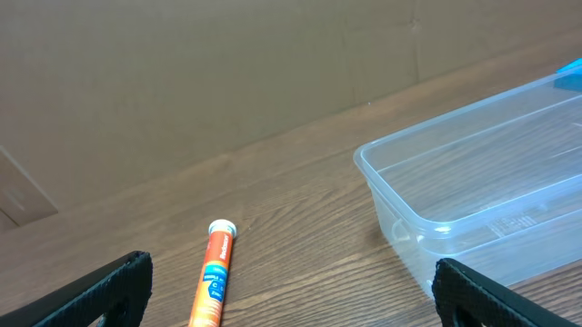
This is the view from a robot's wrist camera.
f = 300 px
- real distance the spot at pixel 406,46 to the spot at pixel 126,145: 59.3 centimeters
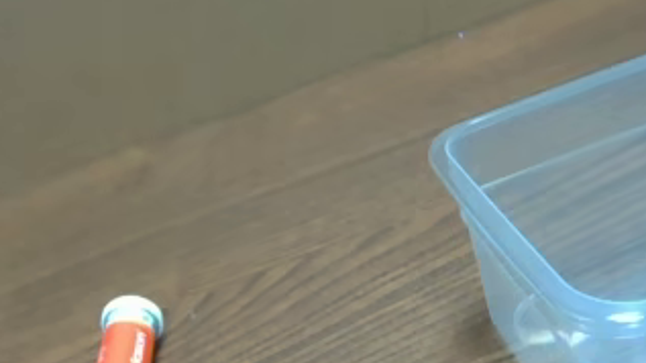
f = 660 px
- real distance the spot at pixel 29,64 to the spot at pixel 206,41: 15.4 centimeters
